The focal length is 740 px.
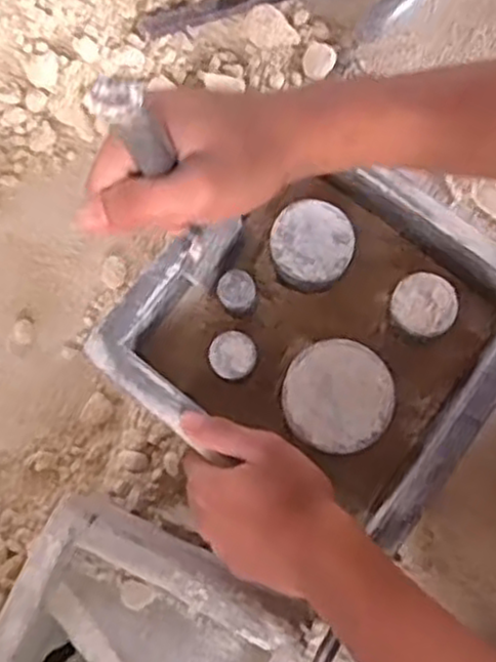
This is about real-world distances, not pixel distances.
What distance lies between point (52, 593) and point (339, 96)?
38.7 cm

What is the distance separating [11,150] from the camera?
25.95 inches

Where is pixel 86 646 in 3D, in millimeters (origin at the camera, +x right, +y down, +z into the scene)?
(-107, 206, 528)

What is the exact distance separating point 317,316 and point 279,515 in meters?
0.168

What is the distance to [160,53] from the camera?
0.652 m

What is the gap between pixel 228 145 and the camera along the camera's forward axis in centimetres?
33.4

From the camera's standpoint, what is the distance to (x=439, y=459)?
503 mm

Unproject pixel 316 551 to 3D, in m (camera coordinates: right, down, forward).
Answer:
(0.039, 0.121, 0.434)

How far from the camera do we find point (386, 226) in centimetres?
58.4

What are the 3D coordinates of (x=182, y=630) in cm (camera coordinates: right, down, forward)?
(-4.4, 20.1, 54.0)

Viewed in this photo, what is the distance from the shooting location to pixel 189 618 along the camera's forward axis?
0.543 metres

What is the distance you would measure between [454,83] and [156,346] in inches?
12.38

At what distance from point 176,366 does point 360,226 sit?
0.591ft

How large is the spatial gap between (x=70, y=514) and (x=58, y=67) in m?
0.373

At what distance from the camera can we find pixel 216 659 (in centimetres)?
53.7

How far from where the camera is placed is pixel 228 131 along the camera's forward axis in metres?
0.333

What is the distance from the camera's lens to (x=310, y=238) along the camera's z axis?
0.525 metres
